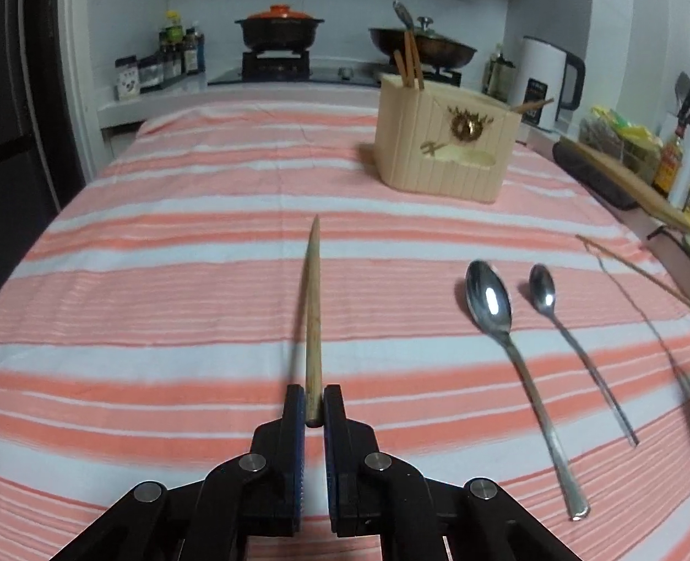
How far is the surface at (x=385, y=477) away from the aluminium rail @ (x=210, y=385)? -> I can't spot any aluminium rail.
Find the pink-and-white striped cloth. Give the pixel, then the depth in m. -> (x=148, y=330), 0.198m
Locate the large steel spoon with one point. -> (x=512, y=352)
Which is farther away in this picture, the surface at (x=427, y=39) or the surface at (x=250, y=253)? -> the surface at (x=427, y=39)
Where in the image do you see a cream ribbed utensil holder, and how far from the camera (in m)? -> (x=446, y=143), 0.355m
